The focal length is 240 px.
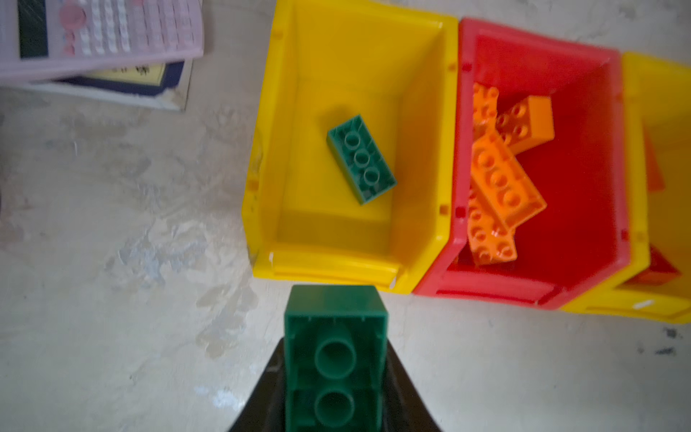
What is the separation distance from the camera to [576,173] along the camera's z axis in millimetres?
179

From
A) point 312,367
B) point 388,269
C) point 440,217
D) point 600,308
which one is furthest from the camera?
point 600,308

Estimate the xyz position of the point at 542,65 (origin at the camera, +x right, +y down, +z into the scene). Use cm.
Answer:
(15.6, -9.8, 17.7)

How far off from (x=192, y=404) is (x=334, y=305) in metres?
0.198

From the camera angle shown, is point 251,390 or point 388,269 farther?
point 251,390

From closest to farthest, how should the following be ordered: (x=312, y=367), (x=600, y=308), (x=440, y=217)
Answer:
(x=312, y=367) < (x=440, y=217) < (x=600, y=308)

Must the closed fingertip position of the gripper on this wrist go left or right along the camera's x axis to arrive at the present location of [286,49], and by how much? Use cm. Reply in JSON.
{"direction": "left", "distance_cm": 2.7}

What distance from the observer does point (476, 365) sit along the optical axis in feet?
0.706

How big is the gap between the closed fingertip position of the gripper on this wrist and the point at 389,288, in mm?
98

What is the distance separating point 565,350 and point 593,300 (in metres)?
0.077

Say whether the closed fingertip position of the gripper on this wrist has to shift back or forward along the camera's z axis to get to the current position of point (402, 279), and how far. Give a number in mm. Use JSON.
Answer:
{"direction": "forward", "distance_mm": 78}

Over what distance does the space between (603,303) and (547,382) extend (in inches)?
3.39

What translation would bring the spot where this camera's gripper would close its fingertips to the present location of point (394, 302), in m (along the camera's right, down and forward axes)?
(0.056, 0.027, 0.120)

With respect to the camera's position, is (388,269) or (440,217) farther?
(388,269)

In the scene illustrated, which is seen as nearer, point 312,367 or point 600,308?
point 312,367

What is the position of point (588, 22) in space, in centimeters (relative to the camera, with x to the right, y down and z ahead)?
(28.4, -19.1, 26.6)

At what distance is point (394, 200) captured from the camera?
0.215 m

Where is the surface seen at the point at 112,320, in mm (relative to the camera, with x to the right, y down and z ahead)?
(-175, 84, 192)

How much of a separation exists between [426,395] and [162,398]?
0.707ft

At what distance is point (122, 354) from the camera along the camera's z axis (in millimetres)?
190

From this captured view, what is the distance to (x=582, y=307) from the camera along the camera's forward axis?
18.8cm

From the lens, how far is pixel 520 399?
0.215 m

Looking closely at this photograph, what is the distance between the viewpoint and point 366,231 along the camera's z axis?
0.214m

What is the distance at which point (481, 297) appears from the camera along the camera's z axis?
0.186 m

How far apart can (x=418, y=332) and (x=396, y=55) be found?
0.705 ft

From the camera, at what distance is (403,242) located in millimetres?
183

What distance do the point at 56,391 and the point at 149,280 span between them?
0.098 meters
